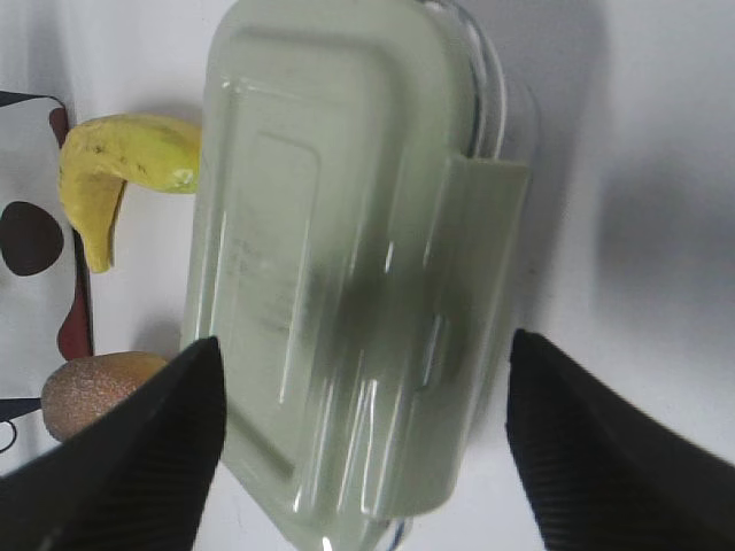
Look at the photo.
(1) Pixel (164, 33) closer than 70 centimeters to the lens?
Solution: yep
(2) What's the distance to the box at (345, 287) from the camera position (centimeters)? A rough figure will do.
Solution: I'd estimate 12 centimeters.
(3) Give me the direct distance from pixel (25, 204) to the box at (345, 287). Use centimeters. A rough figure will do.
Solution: 36 centimeters or so.
